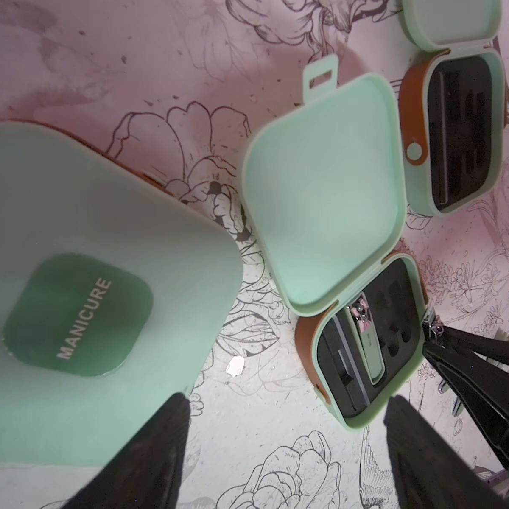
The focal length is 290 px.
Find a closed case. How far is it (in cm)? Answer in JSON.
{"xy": [29, 198], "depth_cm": 9.1}
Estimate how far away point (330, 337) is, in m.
0.189
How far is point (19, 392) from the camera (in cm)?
9.8
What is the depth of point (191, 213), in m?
0.117
